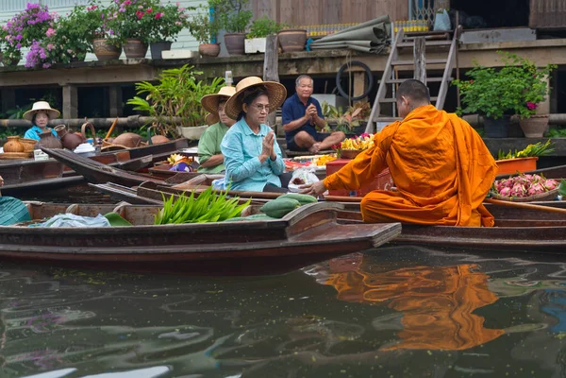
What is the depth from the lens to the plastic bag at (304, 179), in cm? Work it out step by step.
Opposite edges: (288, 186), (314, 170)
Physical size across the line of sight ≈ 29.1 cm
Size in pixels = √((314 − 288)² + (186 − 170)²) = 31 px
Focal length ≈ 810 px
Distance from the camera = focal length × physical size ÷ size in pixels = 810 × 29.1 ÷ 31 = 760.4 cm
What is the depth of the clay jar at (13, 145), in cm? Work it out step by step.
Opposite edges: (2, 146), (24, 146)
Physical size across the line of sight ≈ 29.5 cm
Size in pixels = 24 − 2 = 22 px
Distance from the camera = focal length × physical size ÷ size in pixels = 810 × 29.5 ÷ 22 = 1086.1 cm
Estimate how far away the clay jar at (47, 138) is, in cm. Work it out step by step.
Opposite edges: (36, 144), (62, 144)
Physical size across the line of sight ≈ 35.6 cm
Size in pixels = 62 − 36 = 26 px
Distance from the camera = focal length × physical size ÷ size in pixels = 810 × 35.6 ÷ 26 = 1109.1 cm
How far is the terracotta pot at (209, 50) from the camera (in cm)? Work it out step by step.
Opposite edges: (198, 49), (220, 49)
Physical size across the line of sight ≈ 38.3 cm
Size in pixels = 220 − 198 = 22 px
Distance from the camera = focal length × physical size ÷ size in pixels = 810 × 38.3 ÷ 22 = 1410.1 cm
